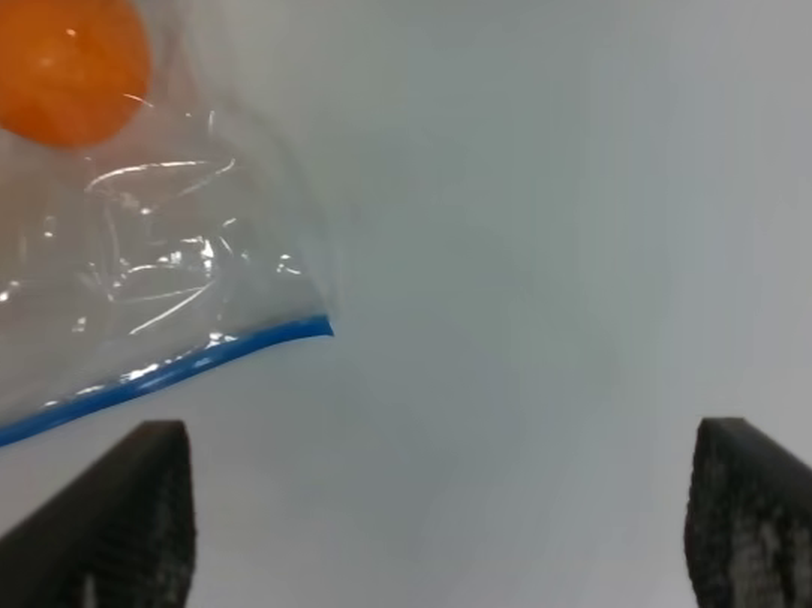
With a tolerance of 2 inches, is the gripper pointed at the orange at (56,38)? No.
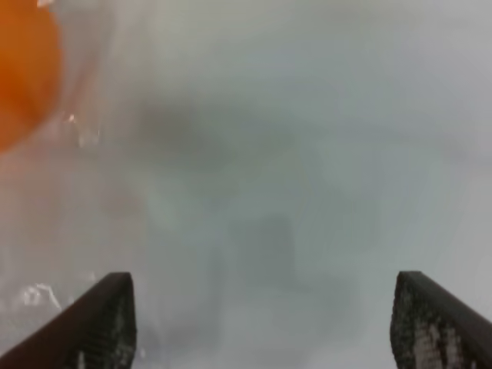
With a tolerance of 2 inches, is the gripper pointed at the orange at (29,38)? No.
